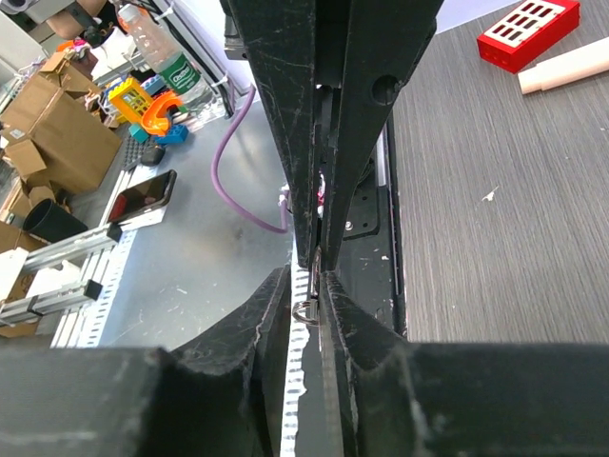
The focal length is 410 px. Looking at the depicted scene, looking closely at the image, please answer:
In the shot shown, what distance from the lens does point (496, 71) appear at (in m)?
0.524

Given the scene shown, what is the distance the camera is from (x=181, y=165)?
794 mm

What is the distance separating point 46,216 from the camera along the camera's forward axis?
2519 mm

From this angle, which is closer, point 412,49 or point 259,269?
point 412,49

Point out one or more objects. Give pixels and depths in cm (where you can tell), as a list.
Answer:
- key ring [307, 310]
- red block [527, 30]: 49.0 cm

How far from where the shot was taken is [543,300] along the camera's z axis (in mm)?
358

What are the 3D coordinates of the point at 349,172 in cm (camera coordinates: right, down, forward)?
(1.5, -1.8, 13.6)

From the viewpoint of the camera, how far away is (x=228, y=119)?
0.791 metres

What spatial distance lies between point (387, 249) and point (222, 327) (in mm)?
388

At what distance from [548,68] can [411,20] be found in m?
0.449

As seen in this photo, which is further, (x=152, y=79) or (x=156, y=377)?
(x=152, y=79)

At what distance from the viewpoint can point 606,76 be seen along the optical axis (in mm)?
442

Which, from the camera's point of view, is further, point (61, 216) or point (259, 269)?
point (61, 216)

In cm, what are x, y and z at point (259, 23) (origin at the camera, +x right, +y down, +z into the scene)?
(-1.1, -5.0, 10.1)

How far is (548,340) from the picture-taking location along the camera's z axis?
1.116 ft

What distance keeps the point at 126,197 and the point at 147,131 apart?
14.4 centimetres

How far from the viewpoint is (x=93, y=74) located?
129.0 cm

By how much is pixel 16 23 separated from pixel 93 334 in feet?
12.977
